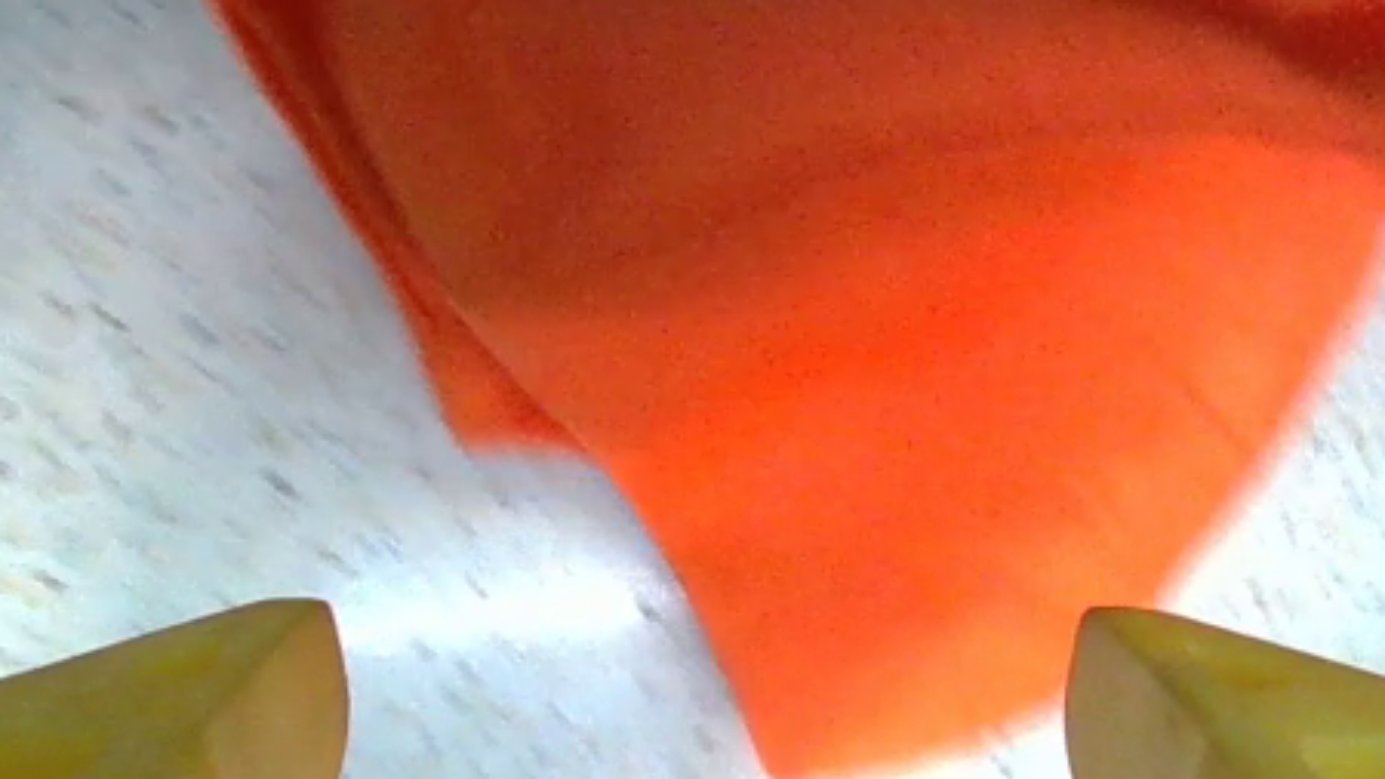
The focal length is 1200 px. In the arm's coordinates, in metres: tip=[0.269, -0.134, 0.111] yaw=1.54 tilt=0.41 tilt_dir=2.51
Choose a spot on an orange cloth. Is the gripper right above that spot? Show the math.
Orange cloth: pixel (887, 16)
Where the gripper would land: (582, 416)
Offset right in the image ≈ 0.039 m
Offset up in the image ≈ 0.052 m
Image right, in the arm's axes = (cos(yaw), sin(yaw)) = (cos(1.54), sin(1.54)) = (0.031, 1.000)
Image up, in the arm's axes = (-sin(yaw), cos(yaw)) = (-1.000, 0.031)
Move = offset right × image right + offset up × image up = 0.039 × (0.031, 1.000) + 0.052 × (-1.000, 0.031) = (-0.051, 0.041) m
New position = tip + move = (0.269, -0.134) + (-0.051, 0.041) = (0.218, -0.093) m
Length of the move = √((-0.051)² + 0.041²) = 0.065 m
Lined up (within 0.02 m)? 0.065 ≥ 0.02, so no
